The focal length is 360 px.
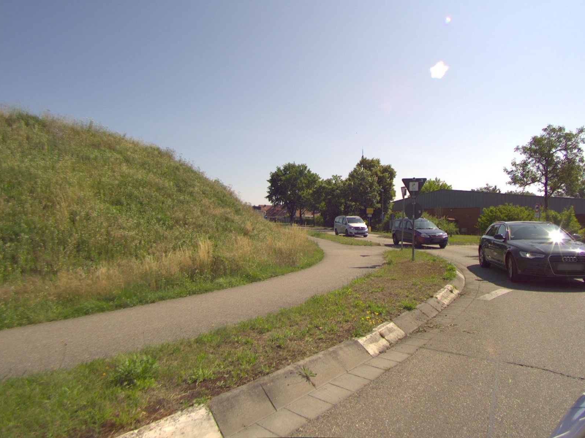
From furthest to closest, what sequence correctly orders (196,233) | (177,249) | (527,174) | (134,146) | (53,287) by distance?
(527,174), (134,146), (196,233), (177,249), (53,287)

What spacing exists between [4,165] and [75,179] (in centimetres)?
154

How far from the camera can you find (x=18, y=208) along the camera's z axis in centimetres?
835

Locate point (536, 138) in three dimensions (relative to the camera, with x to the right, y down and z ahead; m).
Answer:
(11.13, -3.54, 16.16)

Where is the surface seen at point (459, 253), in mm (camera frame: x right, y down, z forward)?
(7601, 1503, 16362)

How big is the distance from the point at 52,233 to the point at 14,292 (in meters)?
2.56

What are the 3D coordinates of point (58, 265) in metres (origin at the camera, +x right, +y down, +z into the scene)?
(-4.74, 0.91, 7.51)

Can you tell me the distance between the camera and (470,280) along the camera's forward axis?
8916 mm

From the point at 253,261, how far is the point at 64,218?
4648 mm

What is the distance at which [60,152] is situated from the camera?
10.9 m

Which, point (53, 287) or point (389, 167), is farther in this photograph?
point (389, 167)

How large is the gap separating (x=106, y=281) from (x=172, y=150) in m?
11.7

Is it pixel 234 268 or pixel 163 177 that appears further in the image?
pixel 163 177

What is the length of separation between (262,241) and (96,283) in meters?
7.33

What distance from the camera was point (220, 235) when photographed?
12207 mm

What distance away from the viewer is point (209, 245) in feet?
33.9

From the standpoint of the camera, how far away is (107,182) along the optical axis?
35.9 ft

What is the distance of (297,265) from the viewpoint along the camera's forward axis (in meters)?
11.4

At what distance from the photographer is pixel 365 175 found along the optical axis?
4902cm

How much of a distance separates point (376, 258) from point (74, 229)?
9706 mm

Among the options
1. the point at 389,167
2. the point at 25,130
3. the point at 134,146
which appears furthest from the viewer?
the point at 389,167

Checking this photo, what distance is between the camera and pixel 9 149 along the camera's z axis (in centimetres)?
1063

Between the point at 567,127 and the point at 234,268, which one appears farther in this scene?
the point at 567,127
